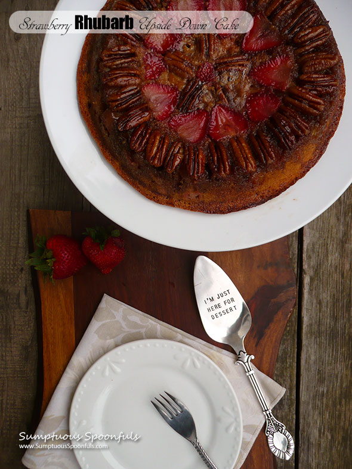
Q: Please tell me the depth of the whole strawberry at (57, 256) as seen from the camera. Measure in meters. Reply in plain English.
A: The camera sees the whole strawberry at (57, 256) at a depth of 0.66 meters.
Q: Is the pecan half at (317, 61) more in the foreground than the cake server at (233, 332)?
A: Yes.
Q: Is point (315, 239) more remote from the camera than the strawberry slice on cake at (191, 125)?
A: Yes.
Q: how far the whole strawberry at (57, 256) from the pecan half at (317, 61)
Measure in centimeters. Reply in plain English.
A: The distance separating the whole strawberry at (57, 256) and the pecan half at (317, 61) is roughly 33 centimeters.
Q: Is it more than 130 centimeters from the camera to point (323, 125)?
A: No.
